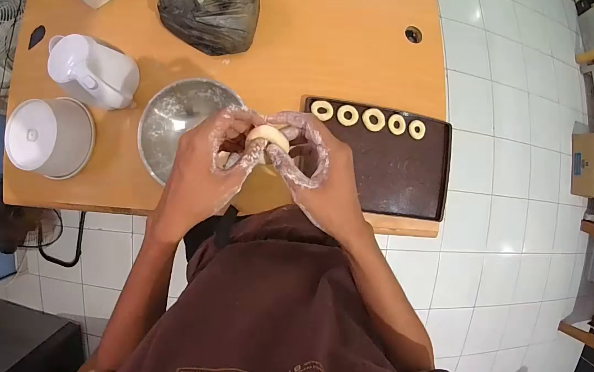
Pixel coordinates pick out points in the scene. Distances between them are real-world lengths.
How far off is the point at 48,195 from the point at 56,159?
0.368ft

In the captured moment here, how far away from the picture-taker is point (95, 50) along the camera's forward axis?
53.4 cm

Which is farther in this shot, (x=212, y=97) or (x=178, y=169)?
(x=212, y=97)

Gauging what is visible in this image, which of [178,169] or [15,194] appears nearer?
[178,169]

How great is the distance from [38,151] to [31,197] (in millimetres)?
222

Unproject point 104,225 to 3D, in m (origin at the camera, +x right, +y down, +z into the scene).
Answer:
(-0.884, 0.178, 1.382)

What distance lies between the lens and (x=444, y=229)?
1.548 m

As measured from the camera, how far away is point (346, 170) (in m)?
0.356

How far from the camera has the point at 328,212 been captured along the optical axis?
352mm

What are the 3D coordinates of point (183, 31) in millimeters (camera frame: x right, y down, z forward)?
(-242, -359, 690)

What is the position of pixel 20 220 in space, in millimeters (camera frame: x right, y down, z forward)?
(-1196, 133, 1119)

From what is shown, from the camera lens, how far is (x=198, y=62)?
74.3 cm

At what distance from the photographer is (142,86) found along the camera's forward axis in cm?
73.5

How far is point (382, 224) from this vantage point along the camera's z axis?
786 mm

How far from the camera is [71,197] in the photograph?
2.437 feet

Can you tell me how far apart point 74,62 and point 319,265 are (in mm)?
566

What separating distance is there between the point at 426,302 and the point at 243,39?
145.0cm

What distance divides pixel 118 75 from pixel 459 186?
150.1 centimetres

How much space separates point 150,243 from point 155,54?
1.883 feet

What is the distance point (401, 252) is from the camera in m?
1.537
